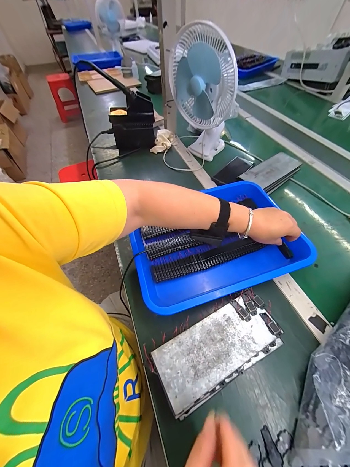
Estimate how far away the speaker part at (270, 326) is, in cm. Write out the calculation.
Edges: (261, 313), (279, 336)
Actual size: about 4.9 cm
Apparent size = sqrt((279 - 261)^2 + (336 - 313)^2) = 29 px
Focal length: about 180 px
Depth = focal length * actual size / apparent size = 180 * 4.9 / 29 = 30.4 cm
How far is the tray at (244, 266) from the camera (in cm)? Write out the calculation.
Edges: (142, 298), (308, 239)
Actual size: about 40.9 cm
Apparent size = sqrt((308 - 142)^2 + (298 - 239)^2) = 176 px
Depth = focal length * actual size / apparent size = 180 * 40.9 / 176 = 41.8 cm
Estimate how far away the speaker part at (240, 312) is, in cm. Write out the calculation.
Edges: (231, 300), (249, 321)
Actual size: about 4.6 cm
Apparent size = sqrt((249 - 231)^2 + (321 - 300)^2) = 28 px
Depth = focal length * actual size / apparent size = 180 * 4.6 / 28 = 29.6 cm
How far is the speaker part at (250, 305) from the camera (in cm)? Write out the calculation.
Edges: (243, 292), (254, 315)
Actual size: about 4.4 cm
Apparent size = sqrt((254 - 243)^2 + (315 - 292)^2) = 25 px
Depth = focal length * actual size / apparent size = 180 * 4.4 / 25 = 31.7 cm
